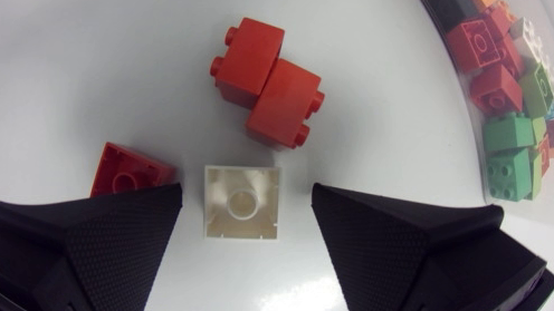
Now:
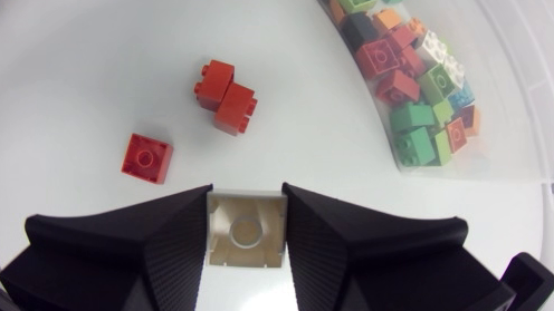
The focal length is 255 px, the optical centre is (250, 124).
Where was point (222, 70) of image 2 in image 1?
[263, 37]
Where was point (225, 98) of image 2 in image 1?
[267, 88]
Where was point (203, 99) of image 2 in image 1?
[227, 87]
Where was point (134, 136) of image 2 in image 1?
[109, 148]
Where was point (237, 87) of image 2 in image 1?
[289, 69]
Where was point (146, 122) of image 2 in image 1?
[135, 120]
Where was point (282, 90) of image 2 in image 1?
[353, 79]
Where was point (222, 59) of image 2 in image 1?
[264, 20]
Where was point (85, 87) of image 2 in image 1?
[57, 66]
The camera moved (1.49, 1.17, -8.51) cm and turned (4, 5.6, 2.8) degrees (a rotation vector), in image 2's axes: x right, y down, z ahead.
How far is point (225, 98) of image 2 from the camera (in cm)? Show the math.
Same point in image 1: (267, 88)
Lens distortion: small
With the camera's turn undone = (267, 88) rotated by (-4, -5.6, -2.8) degrees = (241, 106)
Shift in x = 241 - 225 = 16 px
Pixels from centre = 241 - 250 = -9 px
Depth = (focal length × move right - pixels from centre × move ahead) / shift = (255 × 1.49 - (-9) × (-8.51)) / 16 = (379.95 - 76.59) / 16 = 303.36 / 16 = 19.0 cm
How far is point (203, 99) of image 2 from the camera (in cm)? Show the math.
Same point in image 1: (227, 87)
Lens distortion: small
With the camera's turn undone = (227, 87) rotated by (-4, -5.6, -2.8) degrees = (200, 106)
Shift in y = 106 - 99 = 7 px, too small to triangulate
Depth ≈ 18.9 cm
